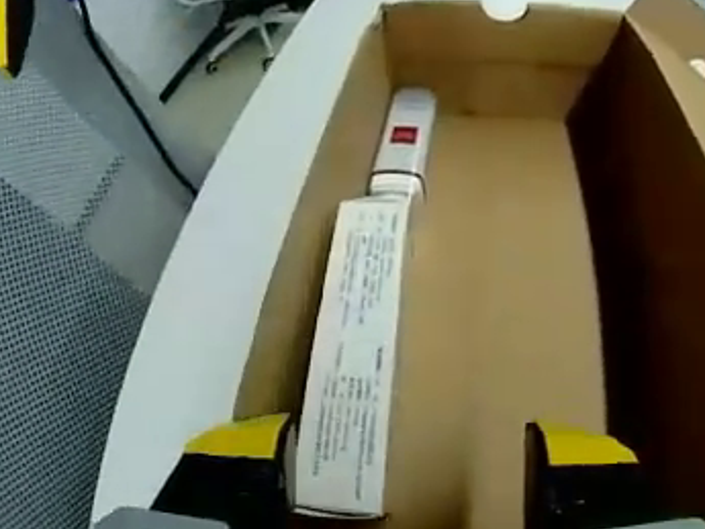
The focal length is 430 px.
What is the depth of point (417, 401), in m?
0.181
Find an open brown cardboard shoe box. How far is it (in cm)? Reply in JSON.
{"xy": [497, 289], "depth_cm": 21.3}
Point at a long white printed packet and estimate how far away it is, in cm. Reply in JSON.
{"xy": [354, 380], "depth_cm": 12.8}
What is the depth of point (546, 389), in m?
0.179
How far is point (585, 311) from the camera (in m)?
0.201
